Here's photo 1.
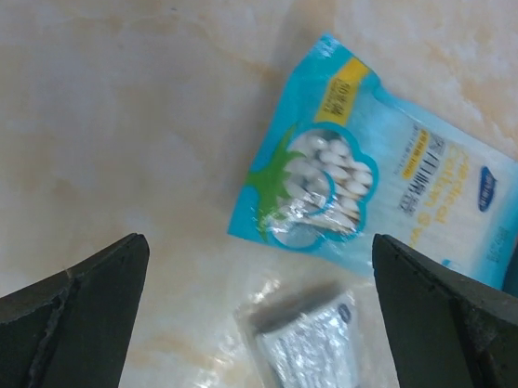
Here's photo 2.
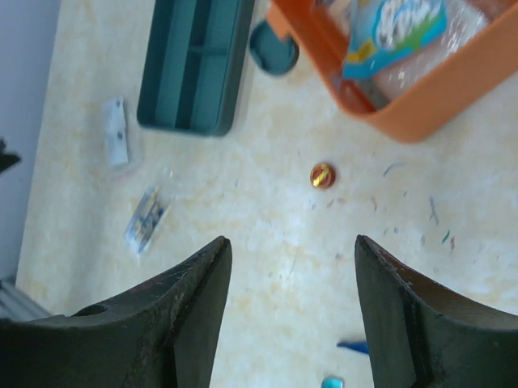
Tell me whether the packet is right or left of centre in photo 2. right
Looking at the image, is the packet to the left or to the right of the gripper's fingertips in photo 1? right
